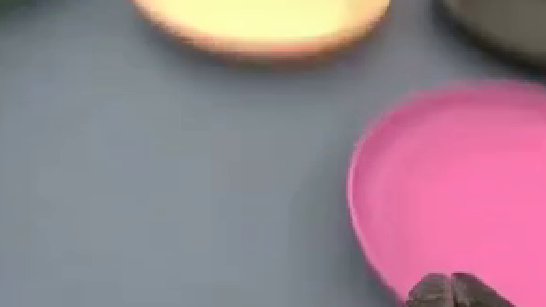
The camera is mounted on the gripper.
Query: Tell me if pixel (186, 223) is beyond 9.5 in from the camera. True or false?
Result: True
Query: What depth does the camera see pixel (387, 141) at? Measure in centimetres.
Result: That's 35.7 cm.
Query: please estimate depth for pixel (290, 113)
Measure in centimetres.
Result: Pixel (290, 113) sits about 39.4 cm away.
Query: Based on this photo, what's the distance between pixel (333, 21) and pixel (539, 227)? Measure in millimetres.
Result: Around 217 mm.
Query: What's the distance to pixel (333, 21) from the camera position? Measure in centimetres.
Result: About 45.3 cm from the camera.
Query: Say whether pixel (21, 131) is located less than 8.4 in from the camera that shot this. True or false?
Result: False
